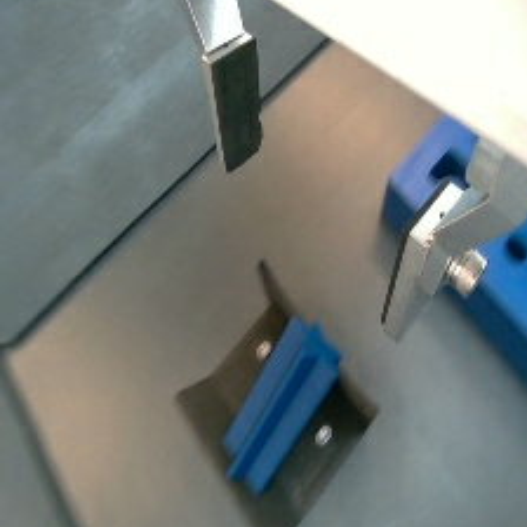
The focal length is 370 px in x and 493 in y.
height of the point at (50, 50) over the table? 0.098 metres.
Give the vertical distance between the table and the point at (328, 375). 0.086 metres.
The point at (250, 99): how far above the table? 0.210 metres.
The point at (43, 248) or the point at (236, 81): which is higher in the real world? The point at (236, 81).
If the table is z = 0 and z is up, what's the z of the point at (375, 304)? 0.000 metres.
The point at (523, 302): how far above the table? 0.050 metres.
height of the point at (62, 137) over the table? 0.065 metres.
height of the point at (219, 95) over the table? 0.217 metres.
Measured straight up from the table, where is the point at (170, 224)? 0.000 metres.
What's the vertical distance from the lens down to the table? 0.327 metres.
